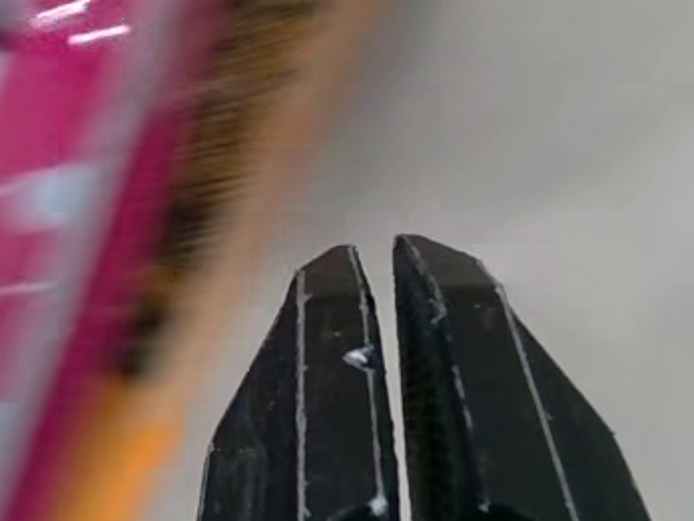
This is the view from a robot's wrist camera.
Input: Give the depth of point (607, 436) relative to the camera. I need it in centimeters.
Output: 6.9 centimeters from the camera.
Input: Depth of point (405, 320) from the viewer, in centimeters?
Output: About 8.7 centimeters.
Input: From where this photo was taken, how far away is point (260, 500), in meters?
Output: I'd estimate 0.063 meters.
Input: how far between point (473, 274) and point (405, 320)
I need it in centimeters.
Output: approx 0.9 centimeters
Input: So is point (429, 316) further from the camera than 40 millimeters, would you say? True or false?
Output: true
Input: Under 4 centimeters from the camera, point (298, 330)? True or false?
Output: false
